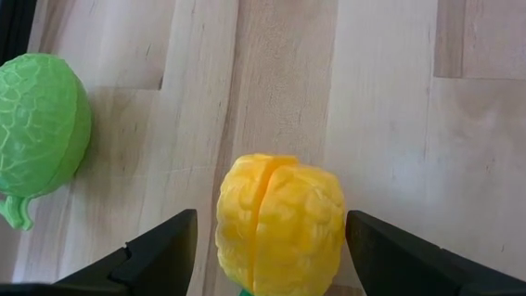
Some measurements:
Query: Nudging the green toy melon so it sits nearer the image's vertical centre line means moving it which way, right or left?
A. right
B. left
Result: A. right
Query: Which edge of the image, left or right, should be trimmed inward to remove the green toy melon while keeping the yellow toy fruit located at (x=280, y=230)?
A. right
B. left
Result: B. left
